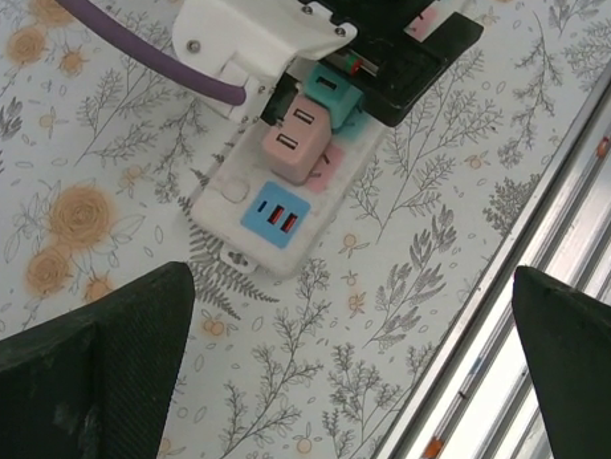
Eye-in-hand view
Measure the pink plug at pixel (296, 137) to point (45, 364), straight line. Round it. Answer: 23 cm.
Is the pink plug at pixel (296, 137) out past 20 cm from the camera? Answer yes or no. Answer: Yes.
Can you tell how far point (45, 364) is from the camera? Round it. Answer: 8 cm.
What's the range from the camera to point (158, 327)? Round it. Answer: 13 cm.
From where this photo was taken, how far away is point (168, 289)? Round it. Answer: 13 cm.
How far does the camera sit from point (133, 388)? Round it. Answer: 11 cm.
